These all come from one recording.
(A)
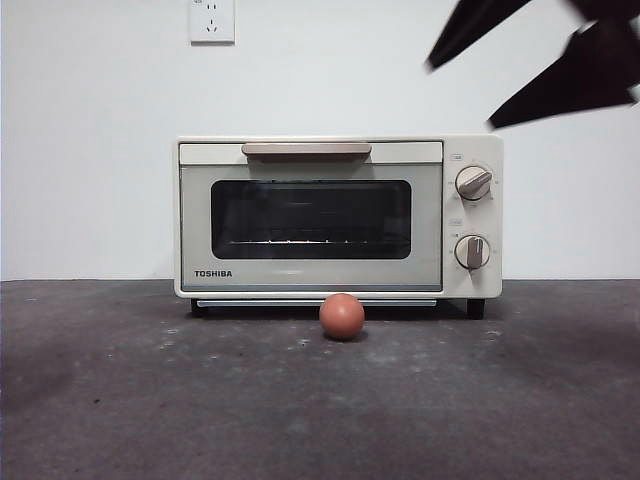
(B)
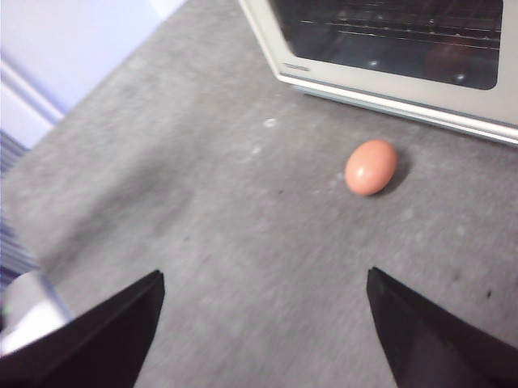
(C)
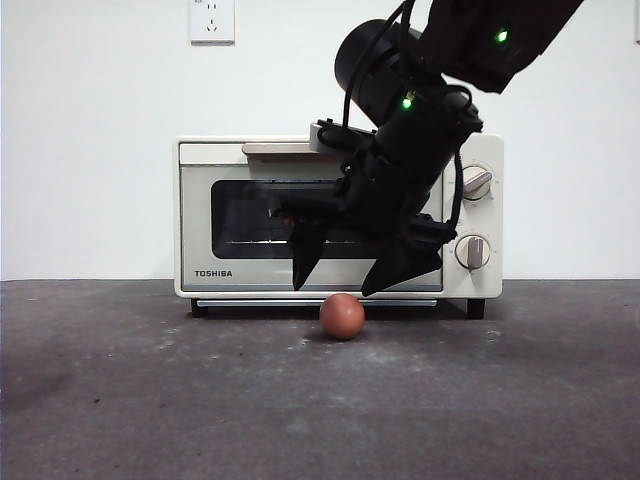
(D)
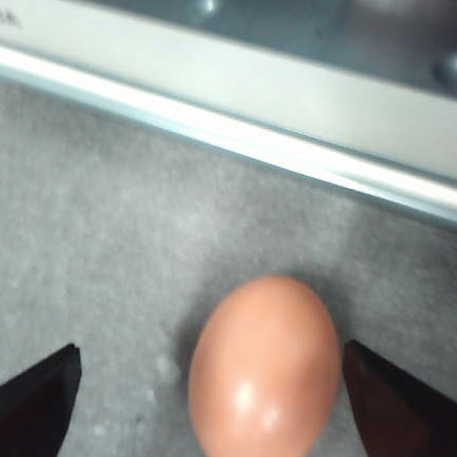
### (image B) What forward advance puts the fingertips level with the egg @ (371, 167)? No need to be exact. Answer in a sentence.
The remaining forward travel before the fingers are even with the egg @ (371, 167) is 9 in.

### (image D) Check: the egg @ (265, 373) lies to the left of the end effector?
No.

